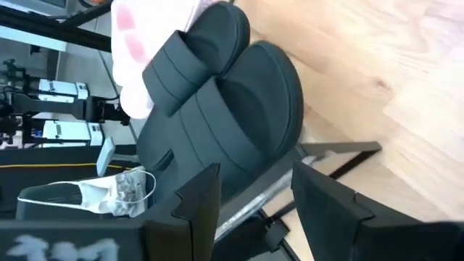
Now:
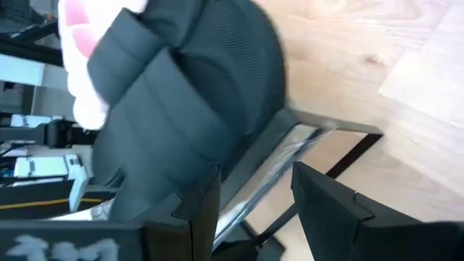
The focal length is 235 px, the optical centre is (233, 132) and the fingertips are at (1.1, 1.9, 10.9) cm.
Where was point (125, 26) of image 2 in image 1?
[178, 50]
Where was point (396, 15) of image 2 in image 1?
[407, 47]
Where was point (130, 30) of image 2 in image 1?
[183, 56]
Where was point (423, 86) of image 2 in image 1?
[421, 113]
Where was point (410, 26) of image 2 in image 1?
[418, 58]
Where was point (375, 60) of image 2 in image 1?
[385, 84]
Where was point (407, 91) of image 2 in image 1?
[407, 115]
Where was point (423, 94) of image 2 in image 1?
[420, 120]
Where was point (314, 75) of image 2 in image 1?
[329, 89]
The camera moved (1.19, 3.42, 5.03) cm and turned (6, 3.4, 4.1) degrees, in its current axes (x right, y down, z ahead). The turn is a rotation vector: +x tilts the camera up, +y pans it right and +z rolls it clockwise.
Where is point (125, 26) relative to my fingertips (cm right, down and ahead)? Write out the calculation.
Same point in image 1: (178, 50)
Lens distortion: small
With the camera's turn undone = (178, 50) rotated by (-6, -3.4, -4.1) degrees = (160, 80)
Parallax in y = 80 − 26 = 54 px
Pixels from centre = 80 − 132 = -52 px
Depth = (focal length × move down − pixels from centre × move ahead) ÷ parallax = (235 × 3.42 − (-52) × 5.03) ÷ 54 = (803.7 − (-261.56)) ÷ 54 = 1065.26 ÷ 54 = 19.7 cm
Right of the camera ≈ -9.2 cm
Down from the camera ≈ -9.1 cm
Offset = (right, down, depth) − fingertips = (-9.2, -9.1, 19.7) − (1.1, 1.9, 10.9) = (-10.3, -11.0, 8.8) cm
Is that point where the fingertips would close? no
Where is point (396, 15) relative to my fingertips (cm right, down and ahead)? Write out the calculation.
Same point in image 1: (407, 47)
Lens distortion: small
With the camera's turn undone = (407, 47) rotated by (-6, -3.4, -4.1) degrees = (376, 66)
Parallax in y = 66 − 15 = 51 px
Pixels from centre = 66 − 132 = -66 px
Depth = (focal length × move down − pixels from centre × move ahead) ÷ parallax = (235 × 3.42 − (-66) × 5.03) ÷ 51 = (803.7 − (-331.98)) ÷ 51 = 1135.68 ÷ 51 = 22.3 cm
Right of the camera ≈ 15.7 cm
Down from the camera ≈ -11.2 cm
Offset = (right, down, depth) − fingertips = (15.7, -11.2, 22.3) − (1.1, 1.9, 10.9) = (14.6, -13.1, 11.4) cm
Is that point where the fingertips would close? no
